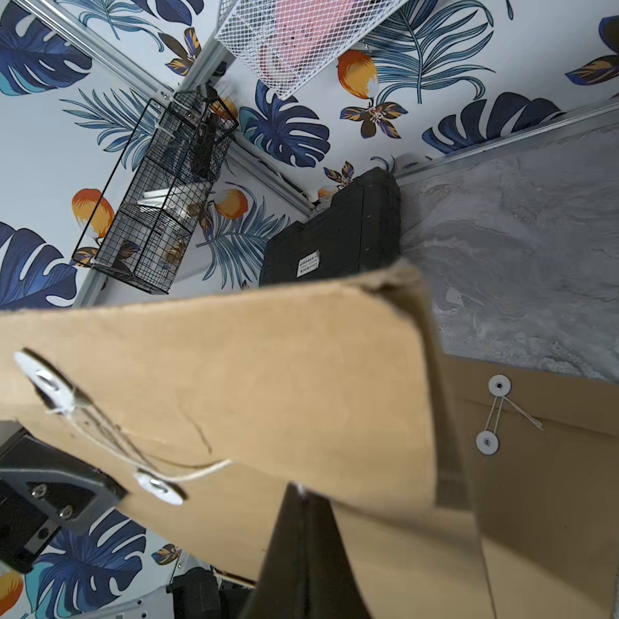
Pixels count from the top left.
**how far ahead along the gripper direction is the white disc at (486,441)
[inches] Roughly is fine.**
Approximately 9 inches

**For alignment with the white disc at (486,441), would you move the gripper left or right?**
Right

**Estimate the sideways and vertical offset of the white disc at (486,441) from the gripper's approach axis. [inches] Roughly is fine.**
8 inches to the right / 9 inches down

